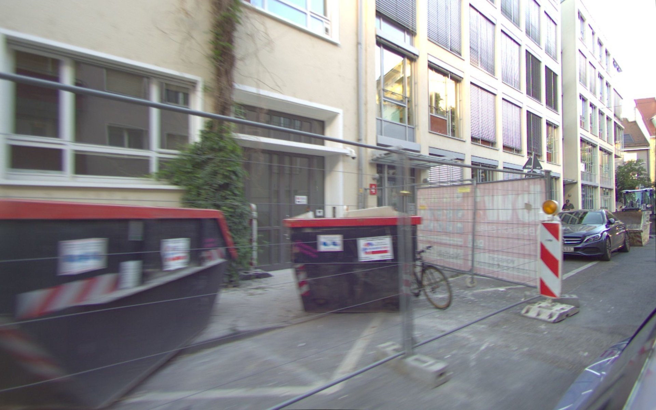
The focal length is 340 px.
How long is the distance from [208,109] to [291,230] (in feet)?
8.79

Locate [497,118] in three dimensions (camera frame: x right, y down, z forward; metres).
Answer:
(7.94, -3.65, 15.52)

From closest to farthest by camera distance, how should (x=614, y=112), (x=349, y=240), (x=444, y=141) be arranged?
1. (x=349, y=240)
2. (x=444, y=141)
3. (x=614, y=112)

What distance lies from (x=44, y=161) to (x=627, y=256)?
16618 millimetres

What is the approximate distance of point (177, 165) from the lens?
636 cm

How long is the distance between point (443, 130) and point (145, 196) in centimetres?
1051

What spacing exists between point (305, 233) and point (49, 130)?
934 cm

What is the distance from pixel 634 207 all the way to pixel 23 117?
2630 cm

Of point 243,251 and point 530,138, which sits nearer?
point 243,251

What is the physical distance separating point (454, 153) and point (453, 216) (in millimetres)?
6244

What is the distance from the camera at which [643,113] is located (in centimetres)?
5449

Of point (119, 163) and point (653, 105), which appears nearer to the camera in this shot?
point (119, 163)

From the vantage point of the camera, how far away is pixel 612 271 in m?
7.36

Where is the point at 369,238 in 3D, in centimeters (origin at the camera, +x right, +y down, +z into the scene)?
(60, 48, 450)

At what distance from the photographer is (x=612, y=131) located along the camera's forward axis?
107ft

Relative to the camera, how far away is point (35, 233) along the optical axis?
1.69 m

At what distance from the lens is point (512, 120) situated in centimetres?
1665

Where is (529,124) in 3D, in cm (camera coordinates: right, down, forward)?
(1088, -392, 1798)

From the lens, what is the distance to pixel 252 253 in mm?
7418

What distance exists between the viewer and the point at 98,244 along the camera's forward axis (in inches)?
94.1

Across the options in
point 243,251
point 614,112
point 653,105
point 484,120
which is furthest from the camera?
point 653,105

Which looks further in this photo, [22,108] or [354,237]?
[22,108]

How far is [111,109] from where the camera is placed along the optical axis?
396 inches
